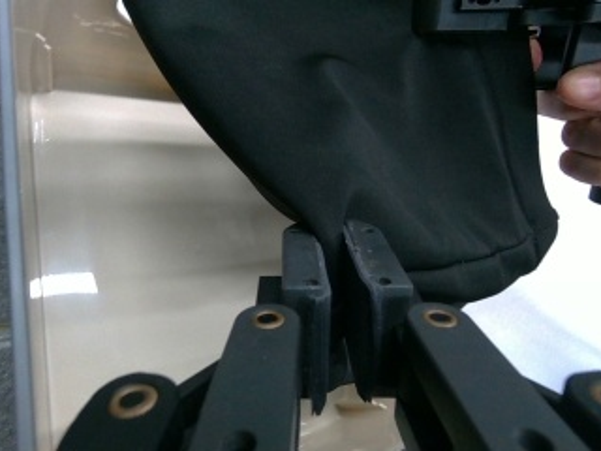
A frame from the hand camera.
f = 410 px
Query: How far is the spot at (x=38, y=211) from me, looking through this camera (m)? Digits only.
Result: 0.225
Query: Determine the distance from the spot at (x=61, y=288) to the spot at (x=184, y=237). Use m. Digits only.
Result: 0.076
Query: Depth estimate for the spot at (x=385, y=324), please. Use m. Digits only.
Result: 0.079
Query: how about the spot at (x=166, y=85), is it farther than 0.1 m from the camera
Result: Yes
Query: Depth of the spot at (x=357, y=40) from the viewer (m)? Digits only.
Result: 0.169
